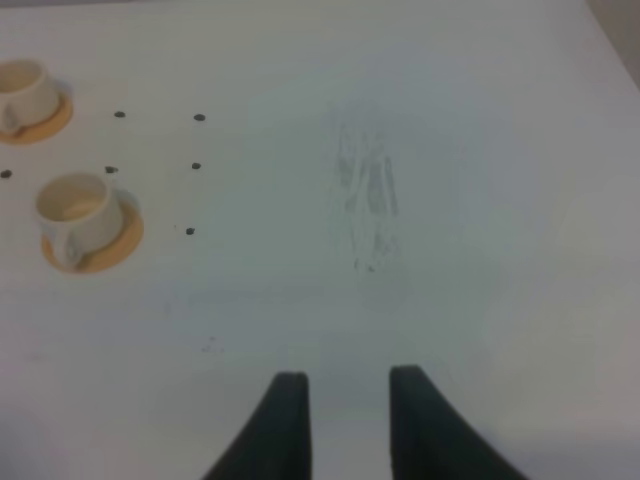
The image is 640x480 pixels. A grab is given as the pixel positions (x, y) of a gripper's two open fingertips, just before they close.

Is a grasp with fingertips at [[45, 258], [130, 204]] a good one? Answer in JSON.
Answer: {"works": true}

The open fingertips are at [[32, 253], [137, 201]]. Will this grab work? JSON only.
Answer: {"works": true}

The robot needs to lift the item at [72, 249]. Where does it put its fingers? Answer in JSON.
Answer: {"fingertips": [[33, 247], [136, 204]]}

